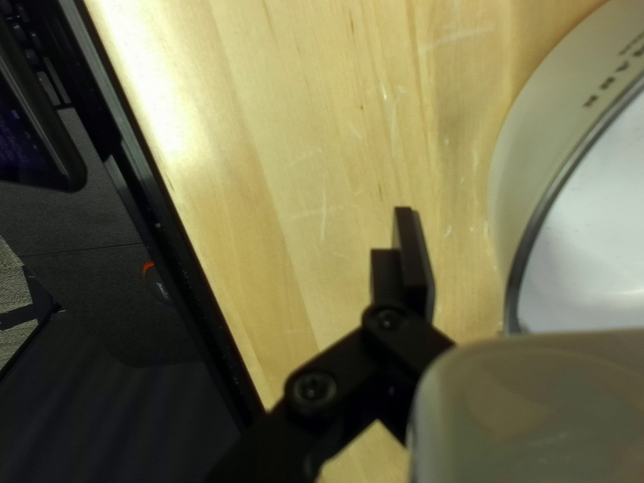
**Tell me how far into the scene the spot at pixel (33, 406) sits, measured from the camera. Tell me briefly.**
Approximately 111.0 cm.

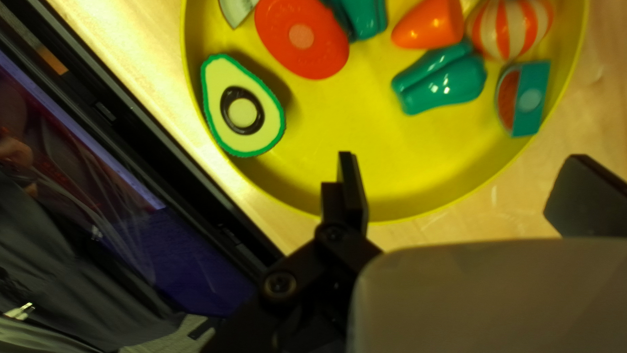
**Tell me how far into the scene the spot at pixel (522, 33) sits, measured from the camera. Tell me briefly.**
Approximately 21.0 cm.

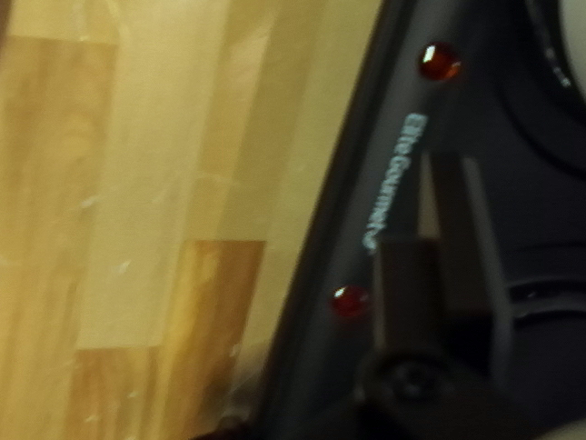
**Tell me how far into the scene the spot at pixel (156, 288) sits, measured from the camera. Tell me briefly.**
Approximately 39.0 cm.

